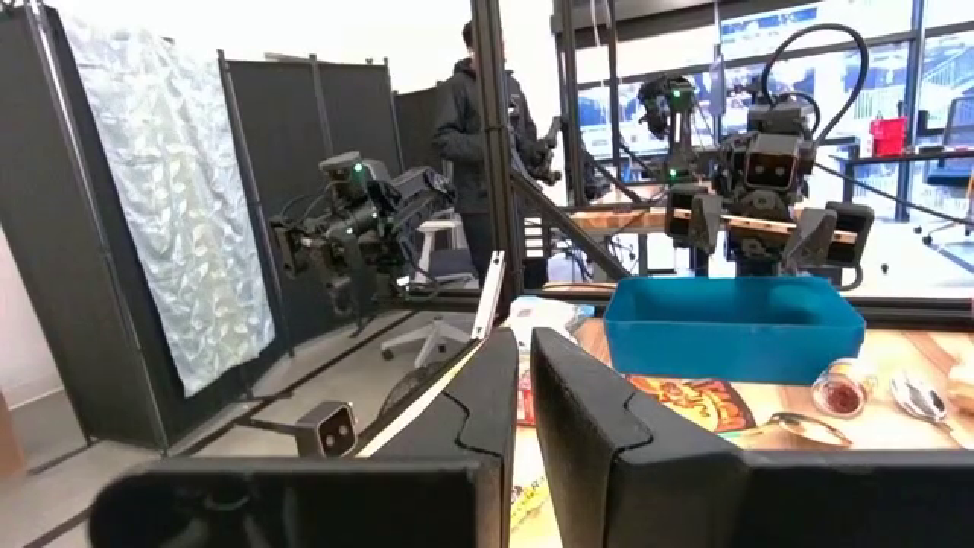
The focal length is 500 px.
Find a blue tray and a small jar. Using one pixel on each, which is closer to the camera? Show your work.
Blue tray: pixel (755, 329), depth ≈ 48.5 cm
Small jar: pixel (843, 387), depth ≈ 43.4 cm
Comparison: 43.4 < 48.5
Closer: small jar
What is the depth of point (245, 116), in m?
2.690
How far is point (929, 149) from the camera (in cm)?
335.9
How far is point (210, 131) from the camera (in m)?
2.457
